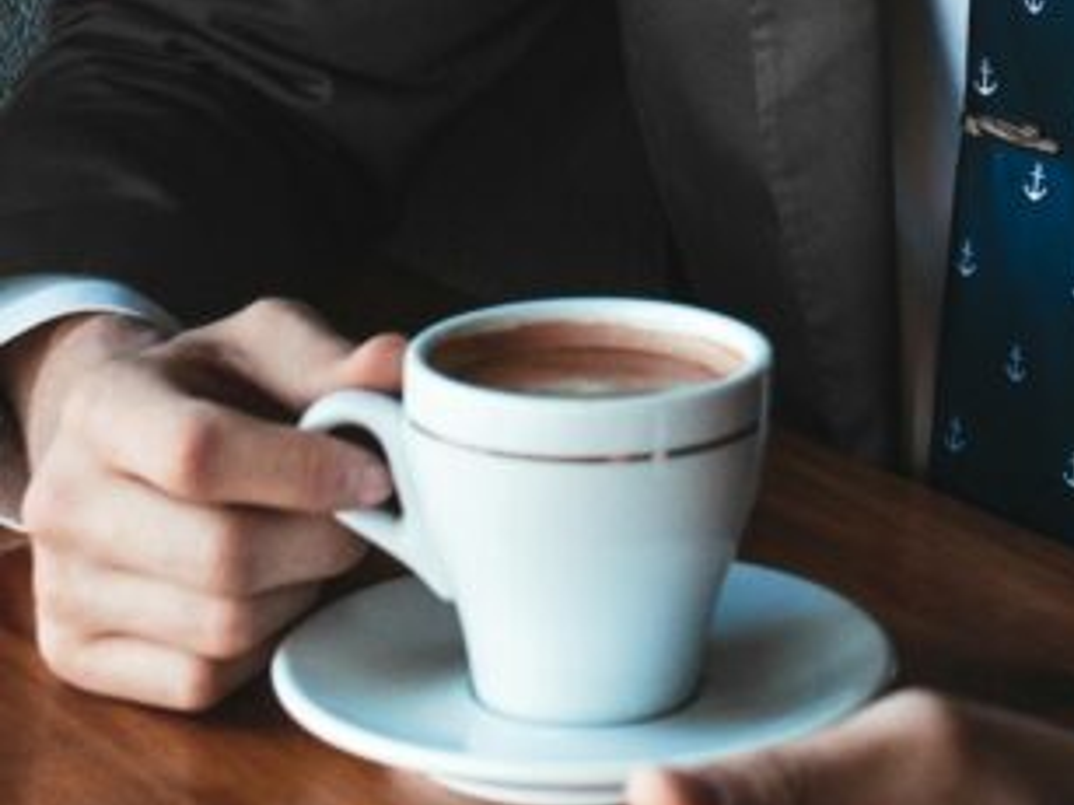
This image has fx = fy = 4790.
closest to cam between the white ceramic cup near x=571, y=509 and the surface at x=680, y=113?
The white ceramic cup near x=571, y=509.

So how far away from us is the saucer near x=509, y=761 in this picture?
44.4 inches.

How far from the camera would you say the surface at x=1012, y=659 is?
48.7 inches.

How far does the camera sit from the surface at x=407, y=477?
46.0 inches.

Is the surface at x=246, y=722 more than 100 inches from where the picture was taken?
No.

What distance separates the surface at x=680, y=113 from the saucer near x=509, y=761?
18.8 inches.

Give me the direct distance from the white ceramic cup near x=571, y=509 to the surface at x=246, y=722.
4.7 inches.

